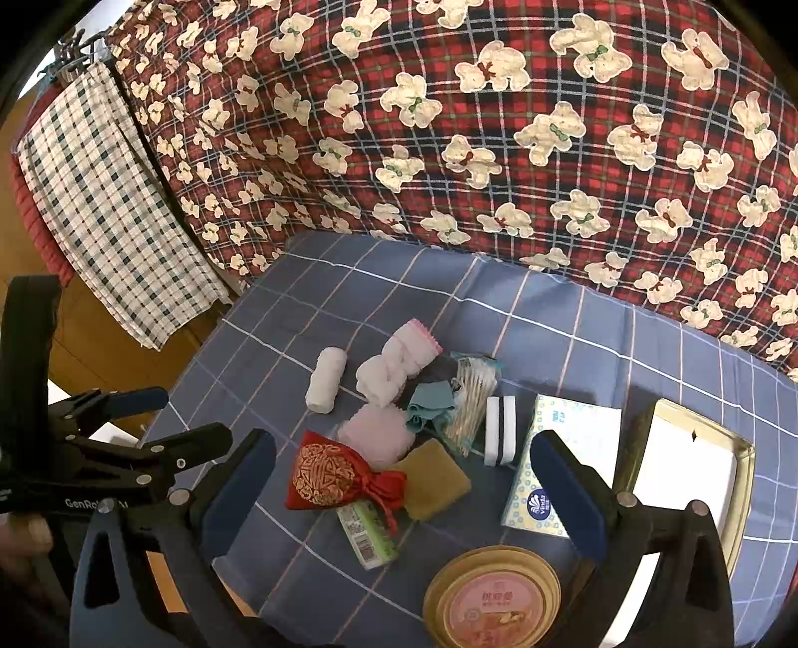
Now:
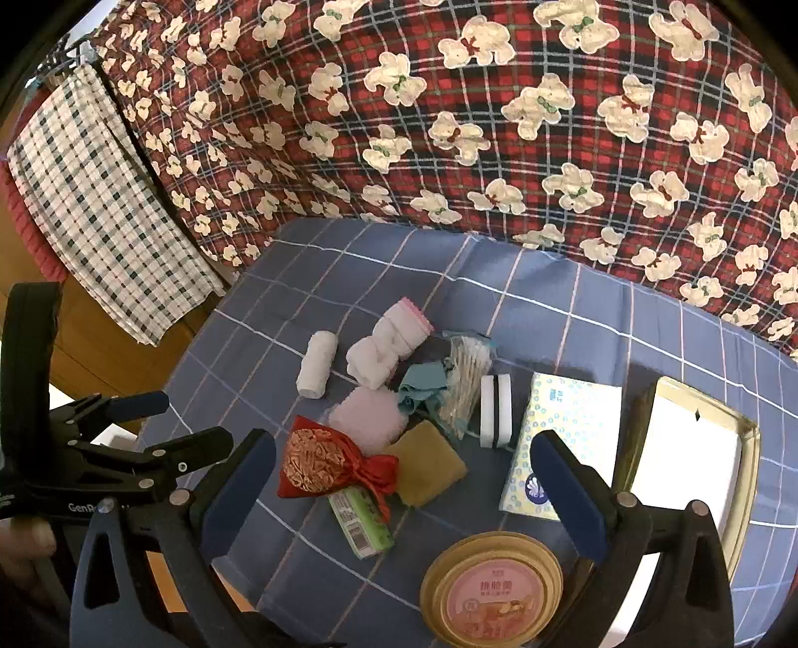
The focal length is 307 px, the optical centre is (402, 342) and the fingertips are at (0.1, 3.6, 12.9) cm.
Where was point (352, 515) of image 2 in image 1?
[360, 528]
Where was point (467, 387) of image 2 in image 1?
[473, 407]
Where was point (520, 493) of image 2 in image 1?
[522, 509]
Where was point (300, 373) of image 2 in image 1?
[310, 388]
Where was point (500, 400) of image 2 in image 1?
[505, 420]
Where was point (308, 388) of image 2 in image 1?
[317, 403]
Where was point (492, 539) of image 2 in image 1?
[494, 553]
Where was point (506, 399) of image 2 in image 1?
[511, 419]
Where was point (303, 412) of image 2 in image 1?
[313, 427]
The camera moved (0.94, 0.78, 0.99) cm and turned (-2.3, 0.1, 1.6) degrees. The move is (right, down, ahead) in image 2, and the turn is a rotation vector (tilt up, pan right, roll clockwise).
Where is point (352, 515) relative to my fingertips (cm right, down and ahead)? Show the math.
Same point in image 1: (360, 528)
Lens distortion: too large to triangulate
Estimated depth ≈ 22.9 cm
Right of the camera ≈ -4.3 cm
Down from the camera ≈ 14.7 cm
Offset = (right, down, depth) − fingertips = (-4.3, 14.7, 22.9) − (0.1, 3.6, 12.9) = (-4.4, 11.1, 10.0) cm
Between the fingers? no
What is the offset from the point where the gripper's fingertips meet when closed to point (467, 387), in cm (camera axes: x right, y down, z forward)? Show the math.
Same point in image 1: (473, 407)
Lens distortion: small
Corrected for the turn = (473, 407) rotated by (2.3, -0.1, -1.6) degrees = (474, 392)
Disparity in x = 474 − 467 = 7 px, too small to triangulate
Estimated depth ≈ 29.7 cm
Right of the camera = (x − centre x) × depth ÷ focal length = (467 − 402) × 29.7 ÷ 307 = 6.3 cm
Down from the camera = (y − centre y) × depth ÷ focal length = (387 − 342) × 29.7 ÷ 307 = 4.4 cm
Offset = (right, down, depth) − fingertips = (6.3, 4.4, 29.7) − (0.1, 3.6, 12.9) = (6.2, 0.8, 16.8) cm
Between the fingers? no
